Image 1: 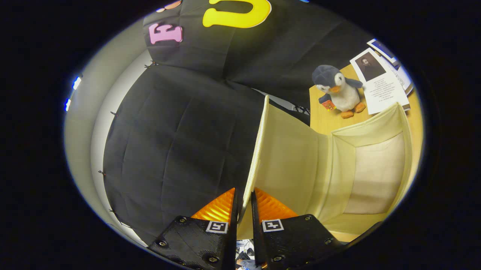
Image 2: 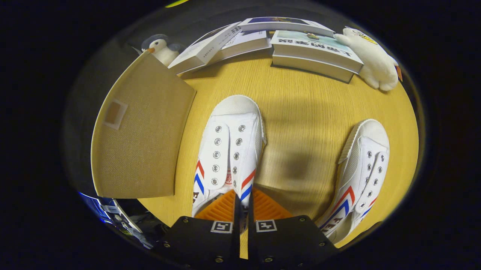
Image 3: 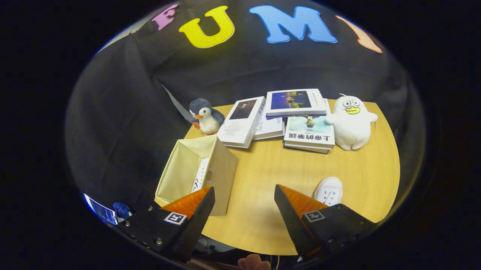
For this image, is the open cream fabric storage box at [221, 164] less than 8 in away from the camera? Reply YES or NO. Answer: NO.
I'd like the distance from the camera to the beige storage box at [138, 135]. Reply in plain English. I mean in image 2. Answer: Along the camera's viewing axis, the beige storage box at [138, 135] is 5.2 in out.
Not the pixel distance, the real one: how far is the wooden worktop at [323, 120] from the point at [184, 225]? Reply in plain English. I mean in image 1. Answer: Taking depth into account, the wooden worktop at [323, 120] and the point at [184, 225] are 25.3 in apart.
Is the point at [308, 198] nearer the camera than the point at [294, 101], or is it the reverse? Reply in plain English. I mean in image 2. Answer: Of the point at [294, 101] and the point at [308, 198], the one nearer the lens is the point at [308, 198].
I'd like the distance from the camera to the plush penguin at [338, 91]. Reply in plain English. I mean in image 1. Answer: The range from the camera to the plush penguin at [338, 91] is 10.6 in.
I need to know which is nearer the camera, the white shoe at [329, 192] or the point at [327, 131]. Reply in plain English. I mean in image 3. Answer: Out of the white shoe at [329, 192] and the point at [327, 131], closest to the camera is the white shoe at [329, 192].
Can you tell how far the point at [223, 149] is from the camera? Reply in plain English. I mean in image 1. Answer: The depth of the point at [223, 149] is 31.1 in.
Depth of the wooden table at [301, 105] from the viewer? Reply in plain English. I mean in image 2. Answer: The camera sees the wooden table at [301, 105] at a depth of 7.5 in.
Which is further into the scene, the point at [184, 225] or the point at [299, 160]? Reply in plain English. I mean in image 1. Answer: Given the point at [184, 225] and the point at [299, 160], the farther one from the lens is the point at [299, 160].
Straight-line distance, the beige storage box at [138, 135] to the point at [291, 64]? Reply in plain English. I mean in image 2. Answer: The distance of the beige storage box at [138, 135] from the point at [291, 64] is about 12.1 in.
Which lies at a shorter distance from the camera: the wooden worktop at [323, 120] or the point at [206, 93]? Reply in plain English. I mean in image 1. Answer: Of the wooden worktop at [323, 120] and the point at [206, 93], nearest the camera position is the wooden worktop at [323, 120].
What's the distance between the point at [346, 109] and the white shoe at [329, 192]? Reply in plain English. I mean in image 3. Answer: The Euclidean distance from the point at [346, 109] to the white shoe at [329, 192] measures 11.2 in.
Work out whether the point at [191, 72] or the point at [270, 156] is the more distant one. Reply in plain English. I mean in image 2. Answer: Comparing how far the point at [191, 72] and the point at [270, 156] are from the camera, the farther is the point at [191, 72].
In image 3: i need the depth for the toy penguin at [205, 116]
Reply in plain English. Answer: In camera coordinates, the toy penguin at [205, 116] has a depth of 19.7 in.
